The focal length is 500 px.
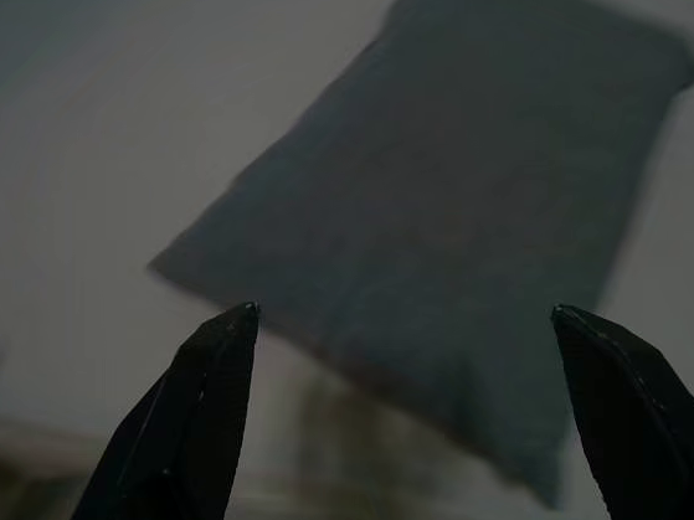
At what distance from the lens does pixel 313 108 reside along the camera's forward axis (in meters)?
0.419

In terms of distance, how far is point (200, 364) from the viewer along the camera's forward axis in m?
0.084

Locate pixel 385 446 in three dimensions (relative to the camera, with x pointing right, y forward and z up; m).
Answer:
(0.023, 0.298, -0.109)

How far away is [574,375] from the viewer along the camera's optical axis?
0.101 m

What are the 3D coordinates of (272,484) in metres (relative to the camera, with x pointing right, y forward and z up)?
(-0.044, 0.301, -0.132)

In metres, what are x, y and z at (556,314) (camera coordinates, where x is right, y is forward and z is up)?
(0.046, 0.110, -0.012)

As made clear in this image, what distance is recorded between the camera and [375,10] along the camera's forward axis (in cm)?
49.6

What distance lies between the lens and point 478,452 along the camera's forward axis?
0.955 ft

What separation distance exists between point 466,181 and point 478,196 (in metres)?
0.015

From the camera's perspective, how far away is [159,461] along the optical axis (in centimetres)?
6.7

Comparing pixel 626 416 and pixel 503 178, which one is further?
pixel 503 178

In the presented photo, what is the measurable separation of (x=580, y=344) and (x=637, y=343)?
0.49 inches

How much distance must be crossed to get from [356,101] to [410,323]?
199 mm

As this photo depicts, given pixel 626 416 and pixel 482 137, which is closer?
pixel 626 416

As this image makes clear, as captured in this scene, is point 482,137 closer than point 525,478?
No

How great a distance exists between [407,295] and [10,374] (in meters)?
0.268

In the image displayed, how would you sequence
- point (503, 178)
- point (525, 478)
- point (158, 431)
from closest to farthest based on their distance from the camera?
point (158, 431) → point (525, 478) → point (503, 178)

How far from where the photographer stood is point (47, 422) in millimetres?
330

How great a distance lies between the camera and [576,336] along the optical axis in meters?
0.098

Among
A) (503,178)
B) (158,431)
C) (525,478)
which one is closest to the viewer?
(158,431)

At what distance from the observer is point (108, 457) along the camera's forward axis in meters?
0.070

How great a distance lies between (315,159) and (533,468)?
0.839 ft

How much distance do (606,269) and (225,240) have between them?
0.265 metres
